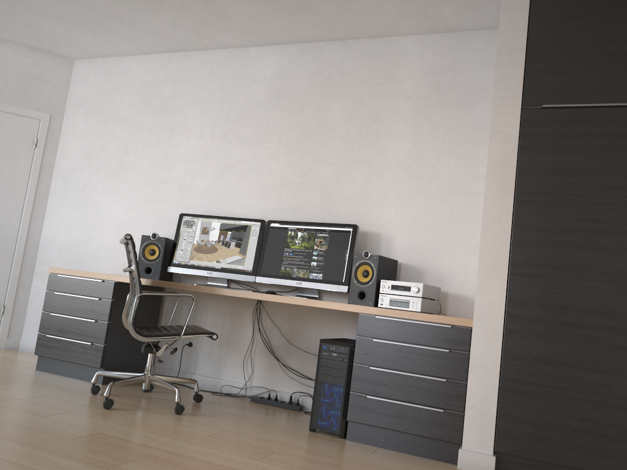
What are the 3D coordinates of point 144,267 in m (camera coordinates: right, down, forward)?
(-1.26, 0.24, 4.05)

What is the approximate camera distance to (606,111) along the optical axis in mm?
2762

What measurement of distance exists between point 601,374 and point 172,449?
203cm

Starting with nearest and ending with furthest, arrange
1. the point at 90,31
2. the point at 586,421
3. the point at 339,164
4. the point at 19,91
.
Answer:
1. the point at 586,421
2. the point at 339,164
3. the point at 90,31
4. the point at 19,91

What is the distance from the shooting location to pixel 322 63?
4104mm

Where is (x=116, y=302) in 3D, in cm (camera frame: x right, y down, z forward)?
(-137, 46, 376)

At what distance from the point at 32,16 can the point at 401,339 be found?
3816mm

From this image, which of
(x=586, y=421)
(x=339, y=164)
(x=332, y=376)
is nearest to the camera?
(x=586, y=421)

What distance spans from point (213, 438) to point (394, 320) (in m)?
1.13

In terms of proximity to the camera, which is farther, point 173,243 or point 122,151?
point 122,151

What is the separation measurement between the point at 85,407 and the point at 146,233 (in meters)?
1.75

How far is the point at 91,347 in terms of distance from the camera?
12.2ft

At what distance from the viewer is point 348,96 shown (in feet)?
13.1

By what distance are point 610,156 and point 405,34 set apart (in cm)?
176

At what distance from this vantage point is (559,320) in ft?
8.81

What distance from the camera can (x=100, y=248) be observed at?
4607 mm

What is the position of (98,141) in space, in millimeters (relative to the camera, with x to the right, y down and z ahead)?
(-1903, -828, 4814)

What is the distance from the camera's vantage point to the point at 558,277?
2718 millimetres

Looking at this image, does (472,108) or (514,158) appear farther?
(472,108)

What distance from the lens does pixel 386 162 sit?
3.79 metres

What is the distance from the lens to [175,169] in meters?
4.45

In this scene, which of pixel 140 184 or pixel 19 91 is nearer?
pixel 140 184

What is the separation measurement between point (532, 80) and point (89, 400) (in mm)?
3091
